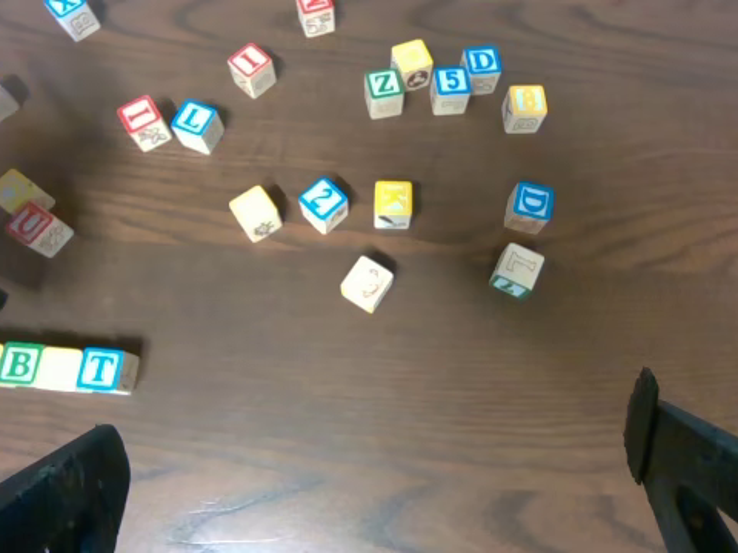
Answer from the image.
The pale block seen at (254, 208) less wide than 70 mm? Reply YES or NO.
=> YES.
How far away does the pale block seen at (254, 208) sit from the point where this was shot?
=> 404 mm.
